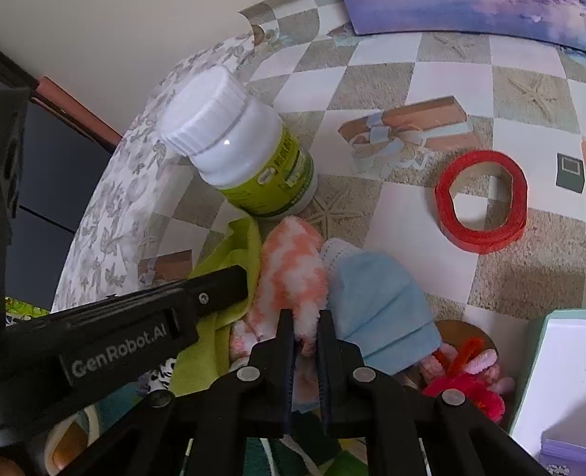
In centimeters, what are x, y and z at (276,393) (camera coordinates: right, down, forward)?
(-0.5, 4.2, 7.1)

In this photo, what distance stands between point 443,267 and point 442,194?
0.039m

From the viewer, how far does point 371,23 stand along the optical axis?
0.225 m

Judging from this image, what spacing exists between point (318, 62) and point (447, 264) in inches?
9.30

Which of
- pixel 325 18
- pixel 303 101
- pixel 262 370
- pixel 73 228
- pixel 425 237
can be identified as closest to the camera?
pixel 262 370

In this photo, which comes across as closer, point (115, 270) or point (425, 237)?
point (425, 237)

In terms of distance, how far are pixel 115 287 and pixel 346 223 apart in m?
0.282

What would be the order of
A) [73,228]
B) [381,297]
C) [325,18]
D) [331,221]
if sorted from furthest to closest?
[73,228]
[325,18]
[331,221]
[381,297]

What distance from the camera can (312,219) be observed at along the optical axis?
19.1cm

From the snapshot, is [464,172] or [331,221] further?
[331,221]

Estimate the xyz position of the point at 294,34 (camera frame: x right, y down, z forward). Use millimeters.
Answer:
(-1, -264, 310)

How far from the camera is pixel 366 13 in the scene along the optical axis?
219mm

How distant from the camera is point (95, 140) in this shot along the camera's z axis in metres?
1.136

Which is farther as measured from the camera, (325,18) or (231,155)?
(325,18)

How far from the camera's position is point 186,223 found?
261 mm

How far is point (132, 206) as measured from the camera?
1.134 ft

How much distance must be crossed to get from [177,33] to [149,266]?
505 millimetres

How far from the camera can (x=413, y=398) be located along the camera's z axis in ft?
0.218

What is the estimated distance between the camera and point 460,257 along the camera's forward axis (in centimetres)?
13.4

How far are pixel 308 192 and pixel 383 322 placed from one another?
0.325 feet

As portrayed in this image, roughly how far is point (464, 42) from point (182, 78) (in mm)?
471

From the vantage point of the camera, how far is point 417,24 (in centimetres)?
20.1

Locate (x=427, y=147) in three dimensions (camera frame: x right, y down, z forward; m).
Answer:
(0.086, -0.059, 0.166)
